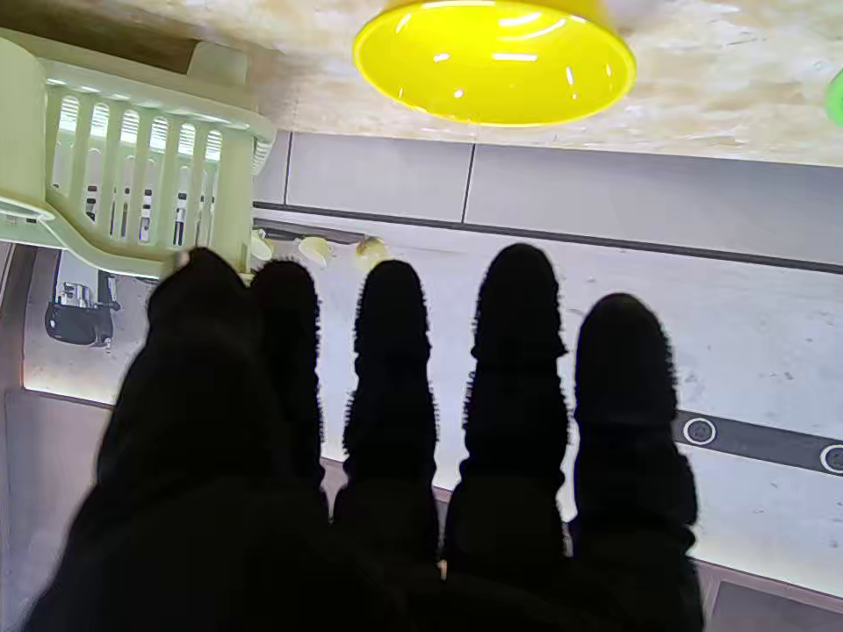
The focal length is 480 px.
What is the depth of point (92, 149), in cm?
34.6
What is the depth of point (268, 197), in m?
0.633
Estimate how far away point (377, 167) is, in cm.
59.3
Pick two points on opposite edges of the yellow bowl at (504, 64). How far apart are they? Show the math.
Real size ≈ 14.4 cm
Opposite edges: (356, 63), (634, 63)
Size in the image = 634 − 356 = 278 px
